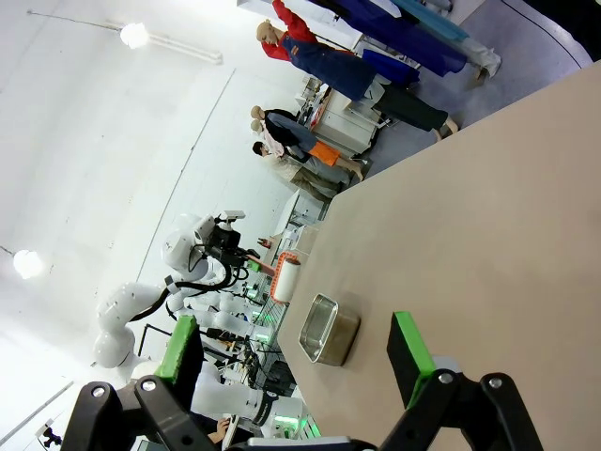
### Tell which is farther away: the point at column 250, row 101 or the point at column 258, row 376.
The point at column 250, row 101.

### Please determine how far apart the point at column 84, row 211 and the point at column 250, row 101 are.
Around 280 centimeters.

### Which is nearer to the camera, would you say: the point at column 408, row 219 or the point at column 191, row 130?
The point at column 408, row 219.

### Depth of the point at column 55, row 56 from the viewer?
Around 356 centimeters.

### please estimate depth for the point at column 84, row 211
Around 395 centimeters.

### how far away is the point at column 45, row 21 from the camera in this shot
Around 339 centimeters.

